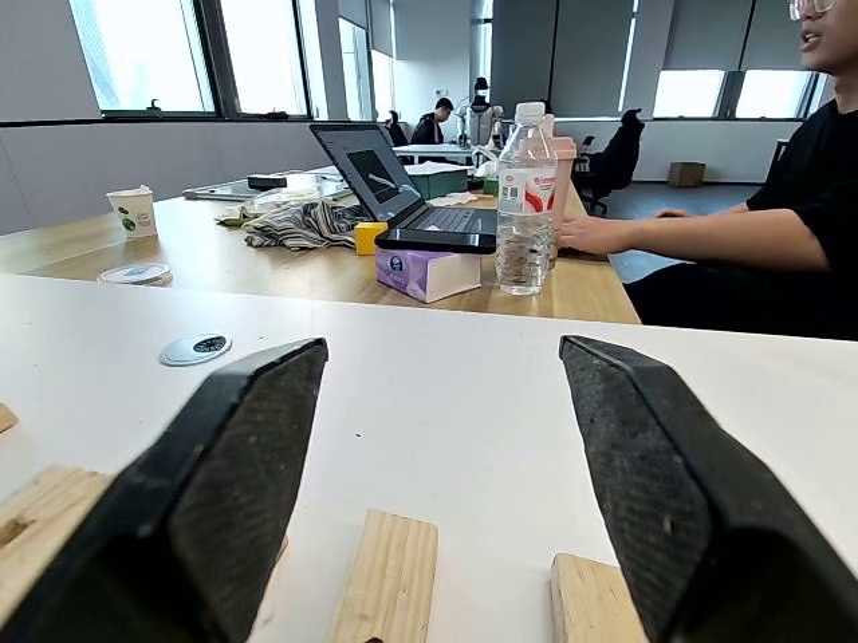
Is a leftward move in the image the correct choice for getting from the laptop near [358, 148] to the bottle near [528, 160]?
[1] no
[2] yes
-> 1
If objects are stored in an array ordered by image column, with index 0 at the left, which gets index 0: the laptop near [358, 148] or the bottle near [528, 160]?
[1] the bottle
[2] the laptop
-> 2
